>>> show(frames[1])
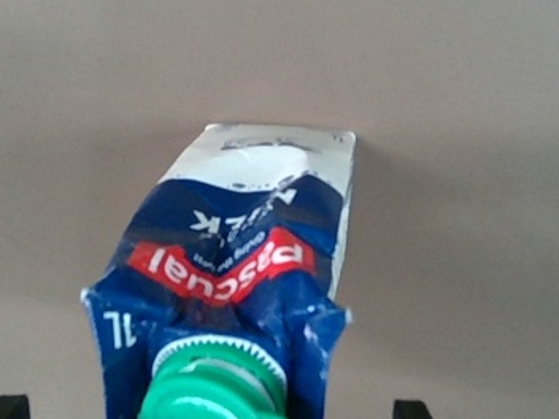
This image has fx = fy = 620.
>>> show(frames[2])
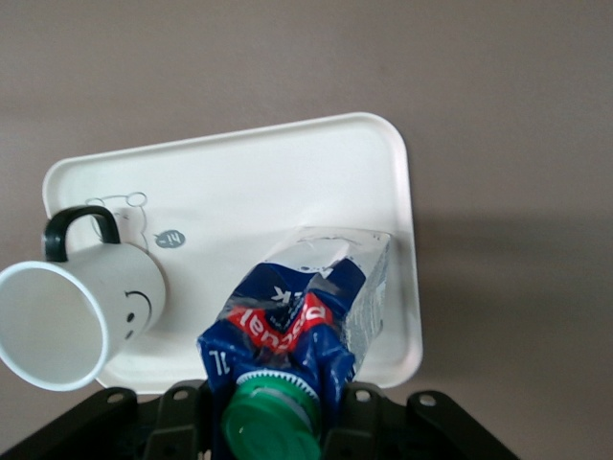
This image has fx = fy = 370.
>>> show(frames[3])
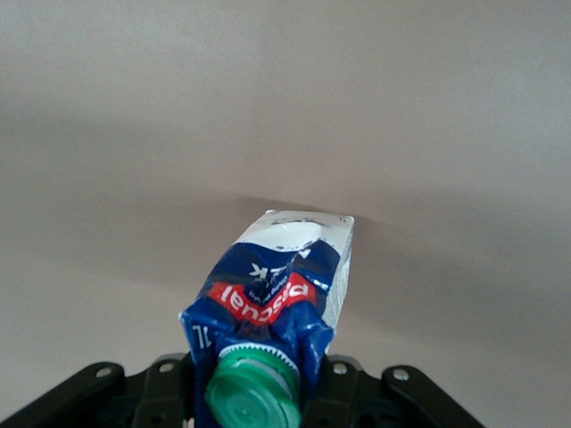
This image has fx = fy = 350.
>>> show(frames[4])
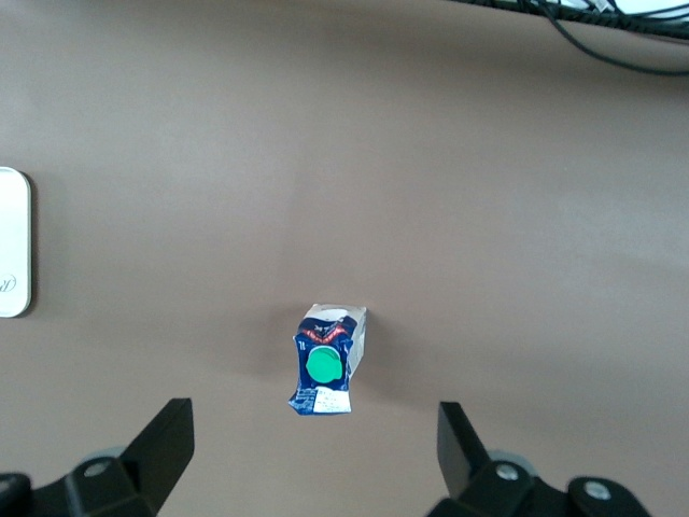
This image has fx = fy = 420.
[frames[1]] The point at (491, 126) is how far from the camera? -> approx. 0.291 m
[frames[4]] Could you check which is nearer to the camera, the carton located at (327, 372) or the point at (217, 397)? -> the carton located at (327, 372)
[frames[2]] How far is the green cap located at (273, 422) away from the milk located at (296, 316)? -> approx. 0.037 m
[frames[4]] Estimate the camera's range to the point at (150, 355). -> approx. 0.610 m
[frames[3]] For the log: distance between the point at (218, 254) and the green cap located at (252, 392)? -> approx. 0.244 m
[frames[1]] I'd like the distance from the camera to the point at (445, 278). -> approx. 0.319 m
